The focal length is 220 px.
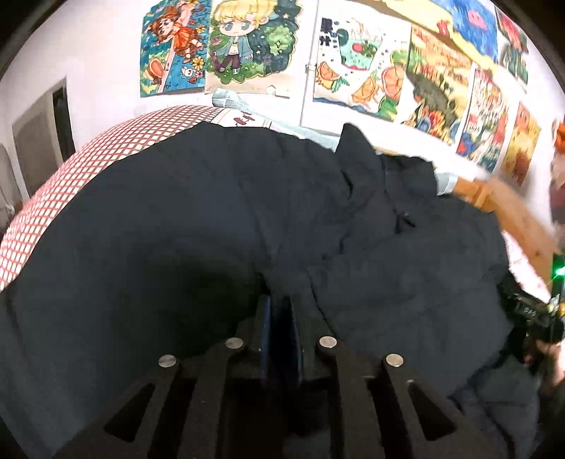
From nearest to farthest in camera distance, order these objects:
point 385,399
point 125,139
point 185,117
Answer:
point 385,399 < point 125,139 < point 185,117

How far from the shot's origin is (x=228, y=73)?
462 mm

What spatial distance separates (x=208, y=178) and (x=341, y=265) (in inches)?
4.37

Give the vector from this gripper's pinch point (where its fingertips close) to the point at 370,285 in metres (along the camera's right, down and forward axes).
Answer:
(0.065, -0.007, 0.013)

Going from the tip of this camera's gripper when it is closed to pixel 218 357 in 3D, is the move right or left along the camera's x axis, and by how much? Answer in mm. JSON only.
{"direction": "left", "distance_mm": 21}

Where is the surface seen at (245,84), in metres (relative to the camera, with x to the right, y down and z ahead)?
(-0.095, -0.457, 0.487)

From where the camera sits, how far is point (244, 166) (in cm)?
17.1

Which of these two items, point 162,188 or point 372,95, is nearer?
point 162,188

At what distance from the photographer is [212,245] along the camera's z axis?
11.7cm

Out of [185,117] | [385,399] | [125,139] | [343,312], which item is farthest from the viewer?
[185,117]

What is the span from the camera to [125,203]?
0.316 ft

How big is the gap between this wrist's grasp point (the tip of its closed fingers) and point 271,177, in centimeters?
10.6

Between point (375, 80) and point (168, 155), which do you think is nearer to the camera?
point (168, 155)

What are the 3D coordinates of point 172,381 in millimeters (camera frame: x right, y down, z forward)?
(-34, 44, 54)

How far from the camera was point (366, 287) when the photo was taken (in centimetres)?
14.3

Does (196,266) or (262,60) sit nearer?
(196,266)

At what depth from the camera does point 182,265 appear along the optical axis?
0.335ft

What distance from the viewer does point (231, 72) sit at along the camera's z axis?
0.460 m

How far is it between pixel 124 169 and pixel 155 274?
0.235ft

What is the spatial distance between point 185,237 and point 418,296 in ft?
0.542

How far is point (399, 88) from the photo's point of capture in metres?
0.441

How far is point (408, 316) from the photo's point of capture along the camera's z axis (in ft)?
0.426

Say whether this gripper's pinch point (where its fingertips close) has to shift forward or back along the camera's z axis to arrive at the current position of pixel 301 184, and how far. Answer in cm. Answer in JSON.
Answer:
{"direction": "forward", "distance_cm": 6.3}

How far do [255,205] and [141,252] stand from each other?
0.090m

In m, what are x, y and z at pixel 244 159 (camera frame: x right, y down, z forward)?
(-0.030, -0.074, 0.176)

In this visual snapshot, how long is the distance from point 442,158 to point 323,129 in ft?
1.462

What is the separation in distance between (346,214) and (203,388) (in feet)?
0.628
